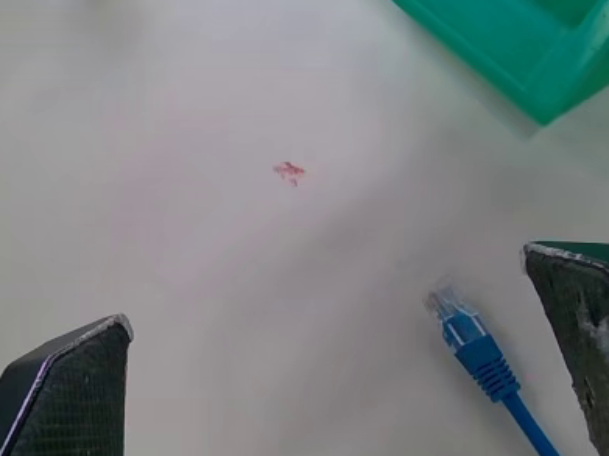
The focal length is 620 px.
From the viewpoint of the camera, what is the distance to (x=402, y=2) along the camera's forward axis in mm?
247

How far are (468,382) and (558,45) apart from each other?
110 millimetres

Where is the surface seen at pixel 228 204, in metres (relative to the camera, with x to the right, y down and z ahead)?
(-0.029, -0.008, 0.232)

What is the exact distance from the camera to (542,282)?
0.321 ft

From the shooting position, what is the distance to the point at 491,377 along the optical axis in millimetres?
186

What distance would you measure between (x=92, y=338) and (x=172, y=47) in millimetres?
221

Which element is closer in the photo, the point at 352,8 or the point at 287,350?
the point at 287,350

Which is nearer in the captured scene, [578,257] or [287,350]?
[578,257]

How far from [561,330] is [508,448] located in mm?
100

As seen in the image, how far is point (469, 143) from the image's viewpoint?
0.791 ft

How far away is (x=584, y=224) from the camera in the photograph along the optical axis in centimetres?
21.1

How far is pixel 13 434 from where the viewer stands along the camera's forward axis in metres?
0.06

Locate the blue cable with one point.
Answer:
[500, 378]

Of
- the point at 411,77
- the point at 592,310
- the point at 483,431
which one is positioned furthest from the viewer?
the point at 411,77

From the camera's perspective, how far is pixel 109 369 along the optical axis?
0.299 ft

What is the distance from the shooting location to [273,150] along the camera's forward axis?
0.807 ft

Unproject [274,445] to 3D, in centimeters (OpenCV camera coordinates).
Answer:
(-0.9, 6.5, 17.8)
